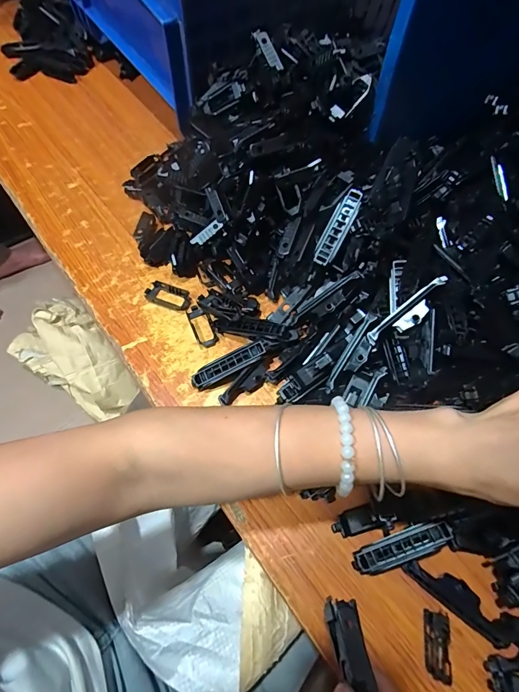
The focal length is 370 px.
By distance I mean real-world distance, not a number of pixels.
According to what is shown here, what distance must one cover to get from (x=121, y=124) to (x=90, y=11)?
0.15m

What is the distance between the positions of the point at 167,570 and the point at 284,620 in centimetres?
15.2

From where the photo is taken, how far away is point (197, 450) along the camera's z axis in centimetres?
22.0

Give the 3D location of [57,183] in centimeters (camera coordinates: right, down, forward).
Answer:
(-26.1, -21.1, 48.3)

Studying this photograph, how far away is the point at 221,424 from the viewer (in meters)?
0.23

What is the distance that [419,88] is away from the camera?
1.381 feet

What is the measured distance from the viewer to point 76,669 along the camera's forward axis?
0.947ft

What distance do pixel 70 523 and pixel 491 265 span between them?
367 millimetres

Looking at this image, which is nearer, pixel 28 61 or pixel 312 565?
pixel 312 565

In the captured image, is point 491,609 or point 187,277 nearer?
point 491,609

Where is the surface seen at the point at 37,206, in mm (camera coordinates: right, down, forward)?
(-277, -174, 466)

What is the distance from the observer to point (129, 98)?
0.56m

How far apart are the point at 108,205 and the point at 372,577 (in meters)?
0.49

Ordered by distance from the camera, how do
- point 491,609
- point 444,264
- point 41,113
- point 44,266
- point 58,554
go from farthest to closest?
point 44,266
point 41,113
point 58,554
point 444,264
point 491,609

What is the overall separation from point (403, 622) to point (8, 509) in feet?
0.92

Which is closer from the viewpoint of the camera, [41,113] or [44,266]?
[41,113]

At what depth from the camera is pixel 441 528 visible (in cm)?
29.0

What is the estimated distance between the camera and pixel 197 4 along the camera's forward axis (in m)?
0.37

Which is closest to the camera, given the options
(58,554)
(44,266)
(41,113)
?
(58,554)

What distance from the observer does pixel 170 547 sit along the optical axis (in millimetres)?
442

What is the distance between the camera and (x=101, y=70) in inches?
23.27

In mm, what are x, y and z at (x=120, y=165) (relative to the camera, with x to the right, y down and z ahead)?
(-185, -240, 497)

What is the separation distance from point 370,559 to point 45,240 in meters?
0.47
